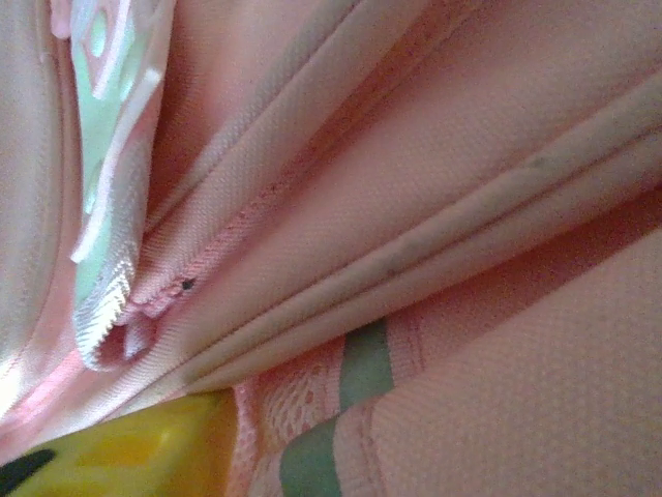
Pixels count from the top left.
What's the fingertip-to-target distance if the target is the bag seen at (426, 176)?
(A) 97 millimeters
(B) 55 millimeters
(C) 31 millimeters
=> (B) 55 millimeters
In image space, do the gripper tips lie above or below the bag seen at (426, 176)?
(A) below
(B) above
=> (A) below
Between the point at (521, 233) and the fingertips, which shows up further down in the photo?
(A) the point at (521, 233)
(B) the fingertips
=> (B) the fingertips
